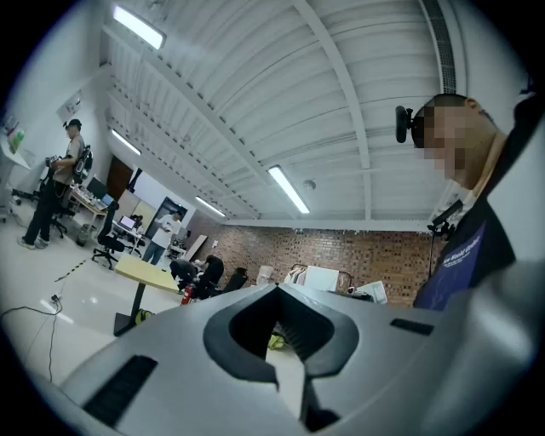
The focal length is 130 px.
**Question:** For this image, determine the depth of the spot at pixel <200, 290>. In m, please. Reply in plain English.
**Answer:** It's roughly 2.24 m from the lens.

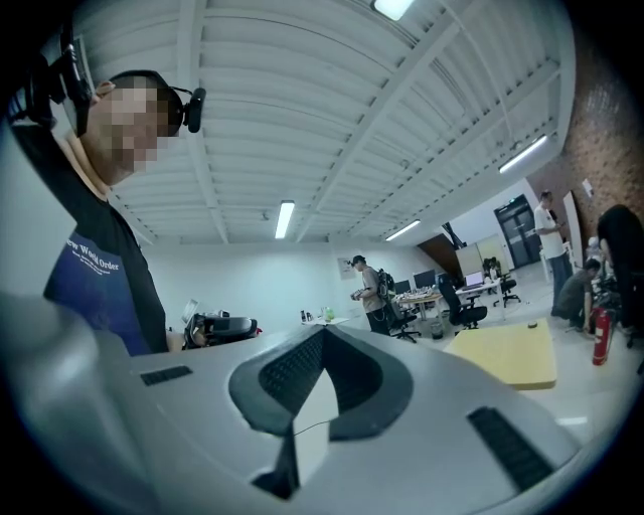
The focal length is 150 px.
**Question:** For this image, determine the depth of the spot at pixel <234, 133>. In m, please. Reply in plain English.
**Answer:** It's roughly 1.21 m from the lens.

